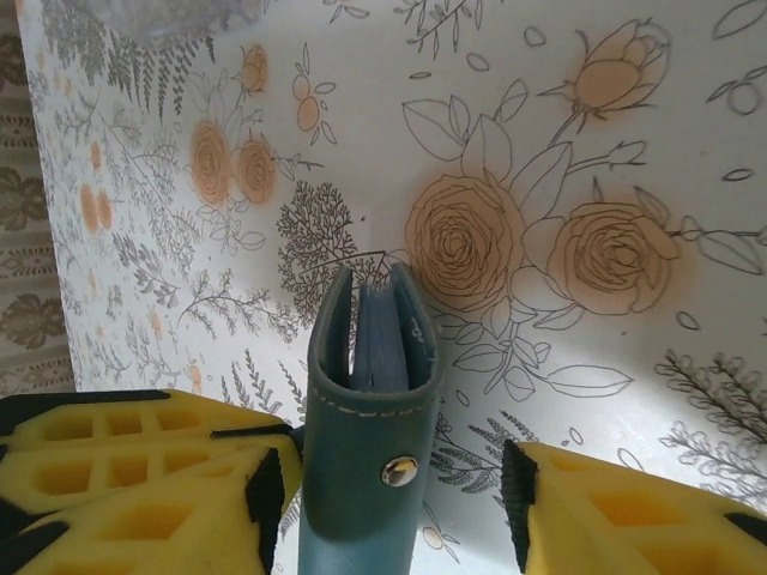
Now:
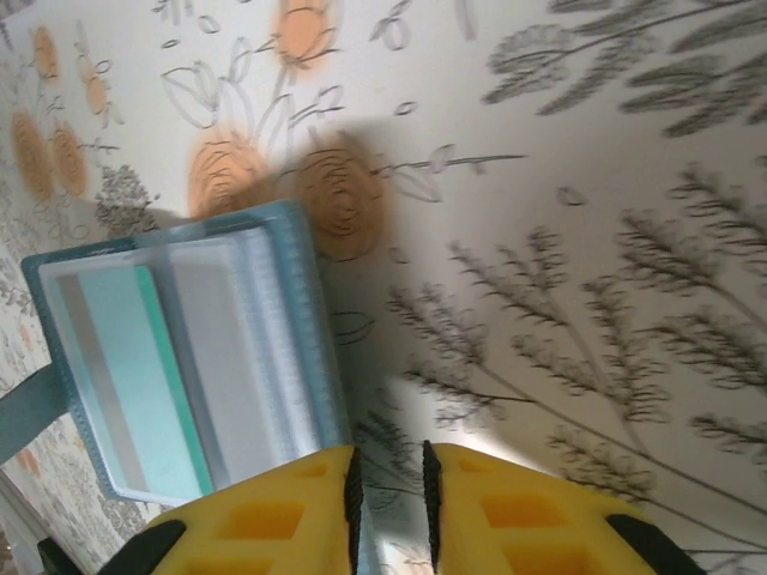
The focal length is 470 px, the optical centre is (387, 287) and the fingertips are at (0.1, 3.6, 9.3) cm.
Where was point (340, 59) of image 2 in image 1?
[655, 115]
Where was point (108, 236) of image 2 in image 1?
[287, 247]
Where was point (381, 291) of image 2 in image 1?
[652, 352]
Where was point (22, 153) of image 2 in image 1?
[199, 157]
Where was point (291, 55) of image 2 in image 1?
[587, 104]
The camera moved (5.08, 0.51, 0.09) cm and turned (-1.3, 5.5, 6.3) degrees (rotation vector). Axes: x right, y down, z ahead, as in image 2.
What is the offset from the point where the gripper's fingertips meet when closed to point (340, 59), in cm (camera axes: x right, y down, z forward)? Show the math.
Match in image 1: (655, 115)
Lens distortion: small
Without the rotation = (655, 115) rotated by (1.3, -5.5, -6.3) degrees = (580, 86)
Disparity in x = 580 - 340 = 240 px
Pixels from centre = 580 - 387 = 193 px
Depth = (focal length · move right - pixels from centre · move ahead) / disparity = (470 · 5.08 - 193 · 0.09) / 240 = (2387.6 - 17.37) / 240 = 2370.23 / 240 = 9.9 cm
Right of the camera = (x - centre x) · depth / focal length = (340 - 387) · 9.9 / 470 = -1.0 cm
Down from the camera = (y - centre y) · depth / focal length = (59 - 287) · 9.9 / 470 = -4.8 cm
From the fingertips = (right, down, depth) - fingertips = (-1.0, -4.8, 9.9) - (0.1, 3.6, 9.3) = (-1.1, -8.4, 0.6) cm
Is that point where the fingertips would close? no
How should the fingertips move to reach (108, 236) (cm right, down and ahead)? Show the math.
Match in image 1: (287, 247)
Lens distortion: small
Without the rotation = (287, 247) rotated by (1.3, -5.5, -6.3) degrees = (234, 249)
Disparity in x = 234 - 108 = 126 px
Pixels from centre = 234 - 387 = -153 px
Depth = (focal length · move right - pixels from centre · move ahead) / disparity = (470 · 5.08 - (-153) · 0.09) / 126 = (2387.6 - (-13.77)) / 126 = 2401.37 / 126 = 19.1 cm
Right of the camera = (x - centre x) · depth / focal length = (108 - 387) · 19.1 / 470 = -11.3 cm
Down from the camera = (y - centre y) · depth / focal length = (236 - 287) · 19.1 / 470 = -2.1 cm
From the fingertips = (right, down, depth) - fingertips = (-11.3, -2.1, 19.1) - (0.1, 3.6, 9.3) = (-11.4, -5.7, 9.8) cm
Is that point where the fingertips would close? no
